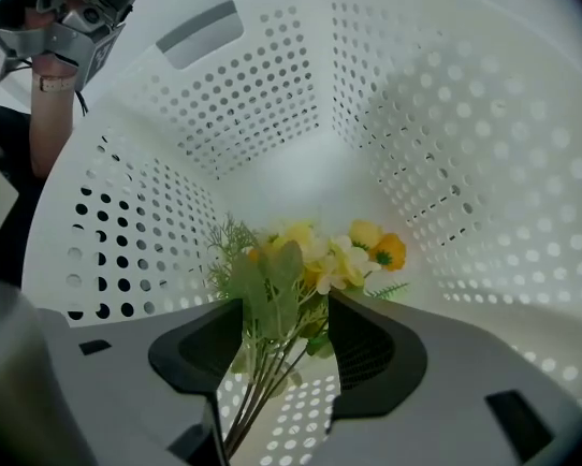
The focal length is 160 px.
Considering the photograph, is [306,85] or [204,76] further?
[306,85]

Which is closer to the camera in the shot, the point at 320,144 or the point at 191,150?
the point at 191,150

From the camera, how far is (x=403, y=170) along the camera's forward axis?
0.14 metres

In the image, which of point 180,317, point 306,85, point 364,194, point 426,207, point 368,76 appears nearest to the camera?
point 180,317

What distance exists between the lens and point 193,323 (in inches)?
2.24

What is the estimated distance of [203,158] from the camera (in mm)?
192

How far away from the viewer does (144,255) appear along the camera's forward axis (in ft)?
0.32

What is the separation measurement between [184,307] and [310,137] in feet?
0.91

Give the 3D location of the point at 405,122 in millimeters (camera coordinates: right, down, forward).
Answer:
(101, -93, 106)

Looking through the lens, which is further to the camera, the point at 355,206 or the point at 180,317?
the point at 355,206

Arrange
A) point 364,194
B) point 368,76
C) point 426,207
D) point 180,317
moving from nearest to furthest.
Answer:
point 180,317, point 368,76, point 426,207, point 364,194

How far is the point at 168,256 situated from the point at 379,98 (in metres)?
0.24

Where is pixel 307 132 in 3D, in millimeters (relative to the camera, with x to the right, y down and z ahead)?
(27, -158, 228)

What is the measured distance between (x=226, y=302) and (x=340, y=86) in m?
0.24

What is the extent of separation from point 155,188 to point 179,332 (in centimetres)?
14.5

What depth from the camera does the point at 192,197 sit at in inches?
7.17

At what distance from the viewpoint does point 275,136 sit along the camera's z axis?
0.21 meters

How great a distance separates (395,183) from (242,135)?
0.666 feet

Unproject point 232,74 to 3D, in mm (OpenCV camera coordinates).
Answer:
(-59, -160, 115)

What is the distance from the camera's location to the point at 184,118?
5.22 inches

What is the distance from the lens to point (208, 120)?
0.492ft

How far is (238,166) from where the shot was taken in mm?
236

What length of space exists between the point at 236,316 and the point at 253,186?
202mm
